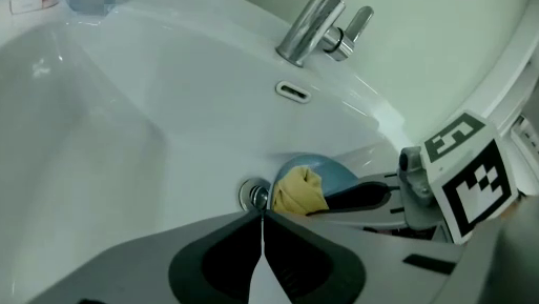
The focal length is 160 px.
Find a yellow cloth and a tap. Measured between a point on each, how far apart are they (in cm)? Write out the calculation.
Yellow cloth: pixel (297, 194), depth ≈ 16.9 cm
Tap: pixel (314, 28), depth ≈ 18.3 cm
Gap in the image plane ≈ 20.8 cm
Depth gap = 18.3 - 16.9 = 1.4 cm
Distance = sqrt(gap in the image plane^2 + depth gap^2) = sqrt(20.8^2 + 1.4^2) = 20.8 cm
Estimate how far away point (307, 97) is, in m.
0.211
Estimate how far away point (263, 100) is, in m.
0.201
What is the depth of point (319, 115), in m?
0.235
